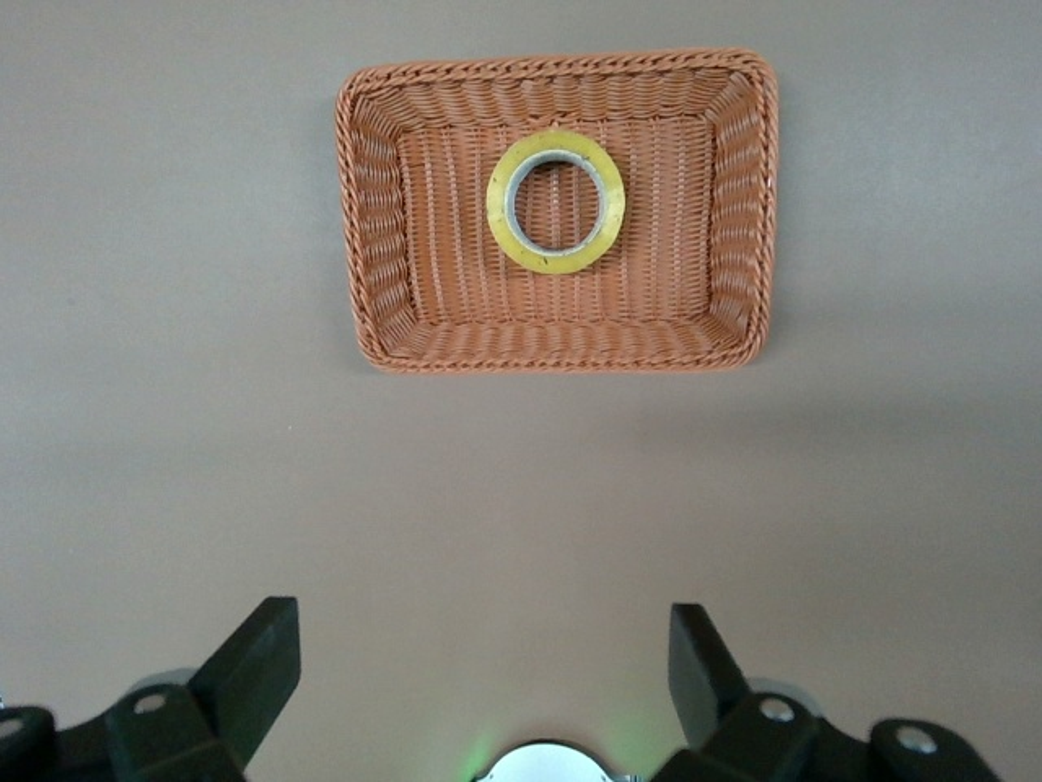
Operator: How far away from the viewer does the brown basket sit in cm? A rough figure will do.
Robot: 57 centimeters
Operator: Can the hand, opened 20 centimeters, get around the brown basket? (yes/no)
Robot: No
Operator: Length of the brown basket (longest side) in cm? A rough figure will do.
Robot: 35 centimeters
